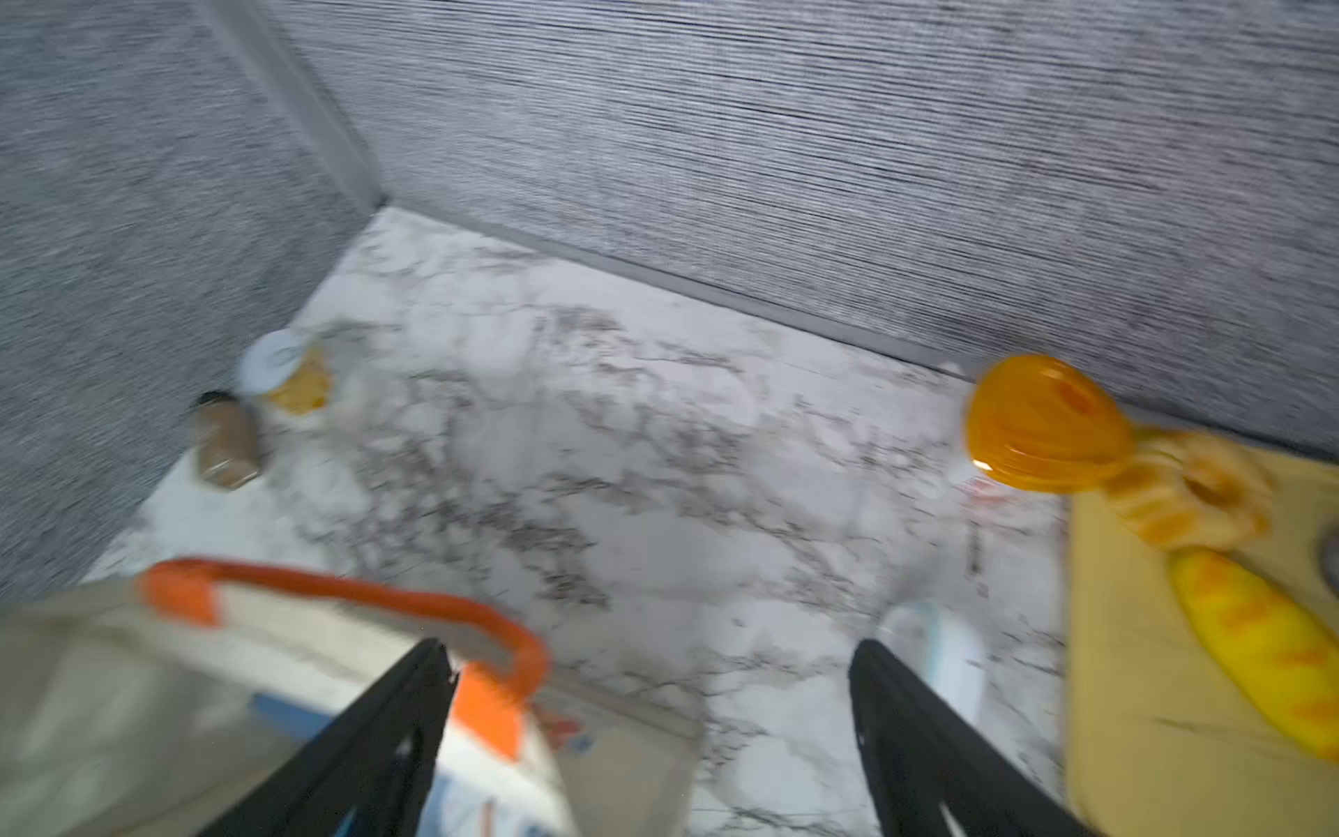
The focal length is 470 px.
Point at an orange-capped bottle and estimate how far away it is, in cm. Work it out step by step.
Pixel: (1045, 427)
Endpoints: (1023, 490), (1076, 369)
Size in pixels = √((1076 - 1023)² + (490 - 369)²) = 132 px
Actual size ≈ 9.0 cm
Depth = focal length · actual size / size in pixels = 470 · 9.0 / 132 = 32.0 cm
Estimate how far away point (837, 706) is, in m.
0.365
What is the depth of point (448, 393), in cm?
54.5
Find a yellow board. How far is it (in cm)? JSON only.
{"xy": [1146, 688], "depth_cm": 34.1}
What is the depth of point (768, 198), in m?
0.399
